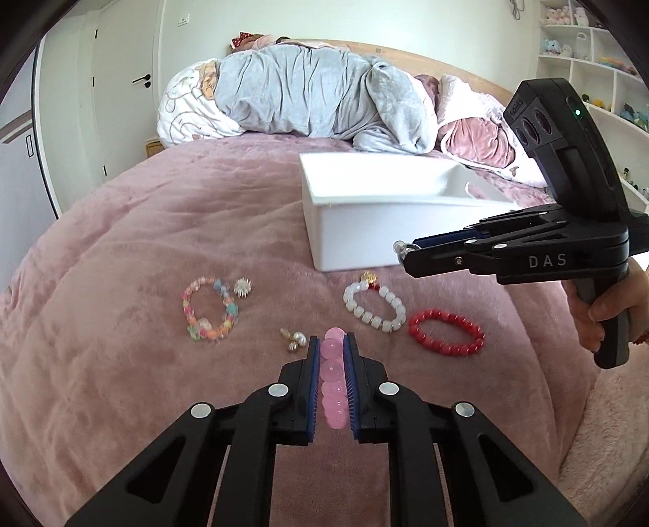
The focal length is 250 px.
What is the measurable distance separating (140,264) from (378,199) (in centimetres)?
30.4

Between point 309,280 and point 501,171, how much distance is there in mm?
1089

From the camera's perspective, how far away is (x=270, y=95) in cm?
69.7

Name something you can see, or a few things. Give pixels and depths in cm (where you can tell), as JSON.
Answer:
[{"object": "pink bead bracelet", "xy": [333, 379]}, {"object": "spiky silver earring", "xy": [243, 287], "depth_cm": 25.8}, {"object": "plush pink blanket", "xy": [162, 226], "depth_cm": 32.9}, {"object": "red bead bracelet", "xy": [446, 332]}, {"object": "rumpled grey duvet", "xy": [304, 97], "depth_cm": 72.6}, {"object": "white box", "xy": [353, 226], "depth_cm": 25.3}]

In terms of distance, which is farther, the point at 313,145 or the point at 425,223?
the point at 313,145

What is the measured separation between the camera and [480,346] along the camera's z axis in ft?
0.676

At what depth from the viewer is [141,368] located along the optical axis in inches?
6.73

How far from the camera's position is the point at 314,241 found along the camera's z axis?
271mm

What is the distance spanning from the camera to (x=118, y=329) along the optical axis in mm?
191

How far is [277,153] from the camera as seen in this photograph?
2.171ft

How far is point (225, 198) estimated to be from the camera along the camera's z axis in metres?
0.426

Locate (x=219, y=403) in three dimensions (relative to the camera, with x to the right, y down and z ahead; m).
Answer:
(-0.085, 0.099, 0.167)

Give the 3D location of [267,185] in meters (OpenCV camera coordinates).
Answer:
(-0.125, -0.201, 0.491)

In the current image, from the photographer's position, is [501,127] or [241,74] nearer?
[241,74]

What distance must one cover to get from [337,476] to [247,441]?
136 mm

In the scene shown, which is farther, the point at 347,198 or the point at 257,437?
the point at 347,198

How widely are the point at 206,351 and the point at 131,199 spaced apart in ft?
1.383

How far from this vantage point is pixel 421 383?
194mm
